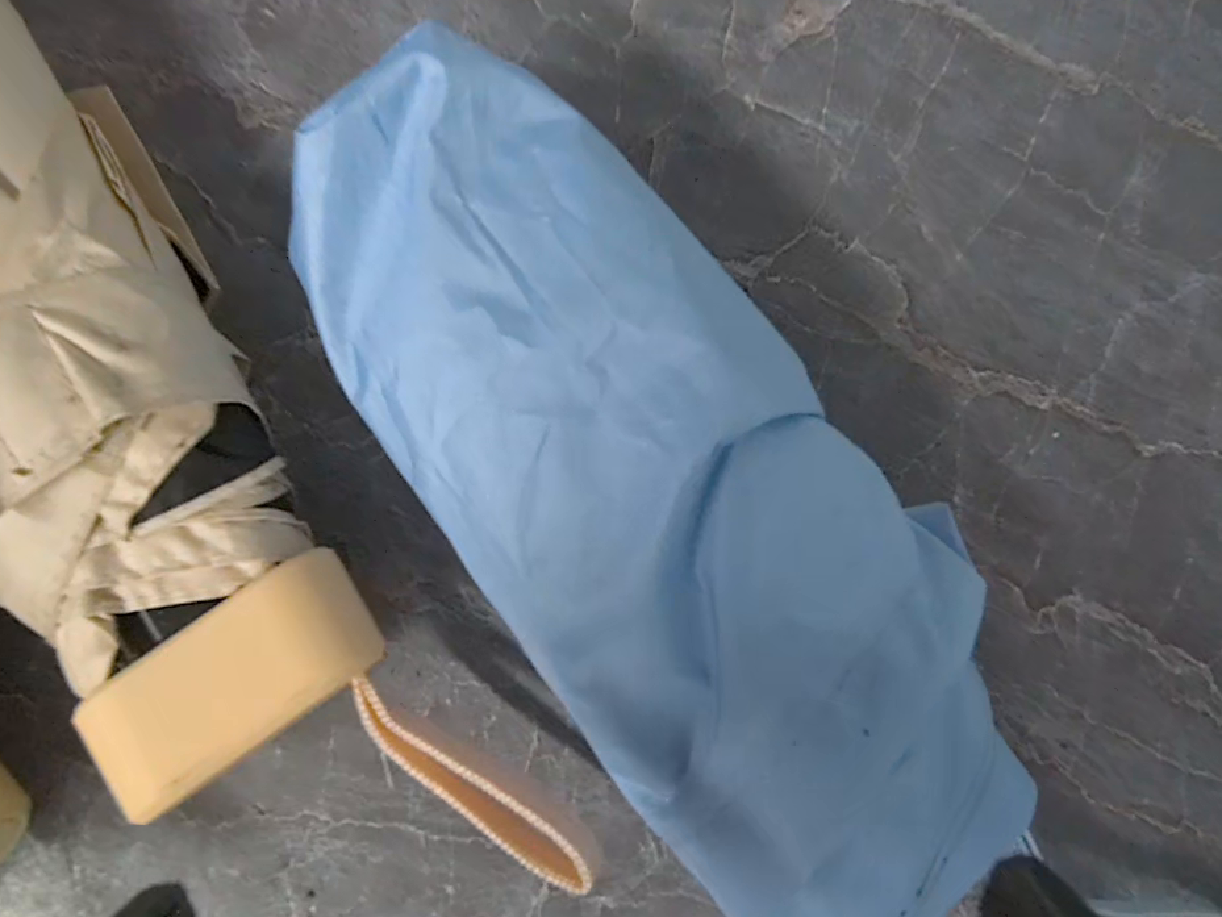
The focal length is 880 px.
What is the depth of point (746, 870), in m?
0.149
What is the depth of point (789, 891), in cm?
14.8
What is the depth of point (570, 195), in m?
0.160
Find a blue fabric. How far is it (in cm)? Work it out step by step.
Location: (717, 584)
Edge pixels: (506, 623), (803, 371)
Size in pixels = √((803 − 506)² + (623 − 371)²) = 390 px
True size ≈ 6.9 cm
Depth = focal length × true size ÷ size in pixels = 880 × 6.9 ÷ 390 = 15.6 cm
